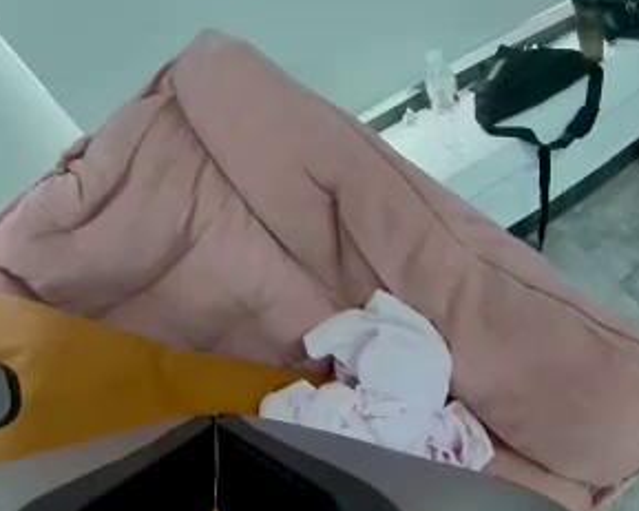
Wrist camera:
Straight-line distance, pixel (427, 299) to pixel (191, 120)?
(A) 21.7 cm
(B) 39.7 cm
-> B
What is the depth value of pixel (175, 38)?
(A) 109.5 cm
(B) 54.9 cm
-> B
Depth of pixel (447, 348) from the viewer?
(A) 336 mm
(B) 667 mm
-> A
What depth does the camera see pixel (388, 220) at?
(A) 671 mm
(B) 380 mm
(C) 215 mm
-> B
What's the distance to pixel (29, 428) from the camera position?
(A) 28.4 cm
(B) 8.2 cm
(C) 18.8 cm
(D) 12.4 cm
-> C
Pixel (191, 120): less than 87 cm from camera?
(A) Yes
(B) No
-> A
